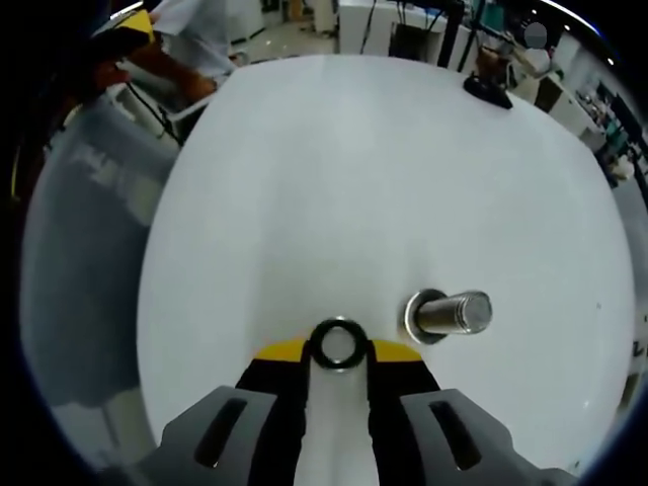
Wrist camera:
depth of the upright bolt at [452, 311]
No need to be exact.
=> 8 cm
what is distance of the spot at pixel [241, 311] to the camera
No need to be exact.
=> 14 cm
Please determine how far apart the upright bolt at [452, 311] and the spot at pixel [493, 137] are. No need to be exact.
=> 27 cm
depth from camera for the spot at pixel [187, 266]
No need to be exact.
=> 15 cm
What's the depth of the spot at pixel [199, 158] in this frame? No need to be exact.
=> 19 cm
Say the depth of the spot at pixel [493, 137]. No need to be exact.
=> 20 cm
Is the spot at pixel [197, 383] out past 26 cm from the camera? Yes or no?
=> no
Verify: the spot at pixel [335, 405] has smaller depth from the camera than the spot at pixel [345, 187]. Yes or no?
=> yes
